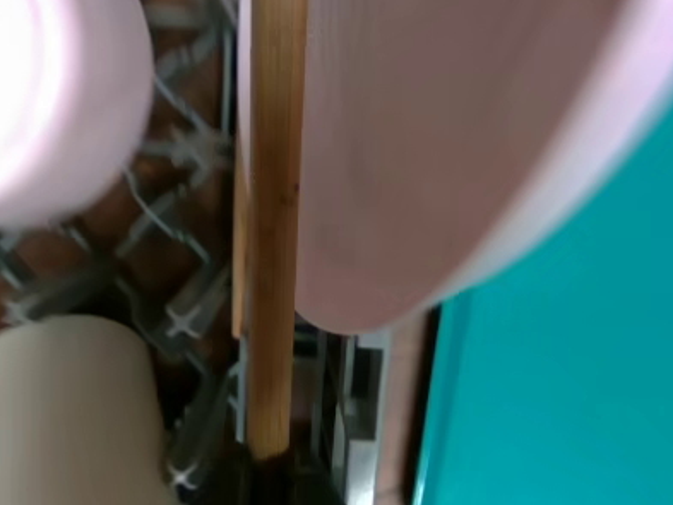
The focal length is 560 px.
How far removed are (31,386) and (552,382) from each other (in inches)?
8.99

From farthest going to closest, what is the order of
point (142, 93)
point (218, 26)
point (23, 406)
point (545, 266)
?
point (545, 266), point (218, 26), point (142, 93), point (23, 406)

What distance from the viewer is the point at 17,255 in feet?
0.79

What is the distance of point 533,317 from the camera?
269 mm

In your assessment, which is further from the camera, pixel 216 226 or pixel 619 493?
pixel 619 493

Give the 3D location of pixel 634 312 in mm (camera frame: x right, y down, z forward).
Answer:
(136, 28, 272)

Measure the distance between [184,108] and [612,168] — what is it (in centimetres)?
18.8

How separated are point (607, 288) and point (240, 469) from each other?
234 mm

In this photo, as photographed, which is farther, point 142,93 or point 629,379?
point 629,379

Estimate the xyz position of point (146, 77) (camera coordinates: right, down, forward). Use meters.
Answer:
(-0.068, -0.062, 0.194)

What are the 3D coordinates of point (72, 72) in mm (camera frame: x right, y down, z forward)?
(-78, -53, 157)

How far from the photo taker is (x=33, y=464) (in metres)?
0.16

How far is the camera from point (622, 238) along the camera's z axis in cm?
26.6

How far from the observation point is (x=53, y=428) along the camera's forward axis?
0.17 meters

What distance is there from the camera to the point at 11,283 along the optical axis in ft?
0.80

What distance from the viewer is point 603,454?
28.3 cm

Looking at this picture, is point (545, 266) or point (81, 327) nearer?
point (81, 327)

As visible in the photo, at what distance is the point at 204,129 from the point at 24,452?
142 mm

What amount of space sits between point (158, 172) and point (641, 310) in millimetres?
228

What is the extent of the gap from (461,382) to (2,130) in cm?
22.0

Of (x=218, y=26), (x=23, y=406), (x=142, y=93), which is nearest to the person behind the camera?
(x=23, y=406)

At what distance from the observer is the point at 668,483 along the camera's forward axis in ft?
0.94

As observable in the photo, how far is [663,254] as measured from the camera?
0.880 ft
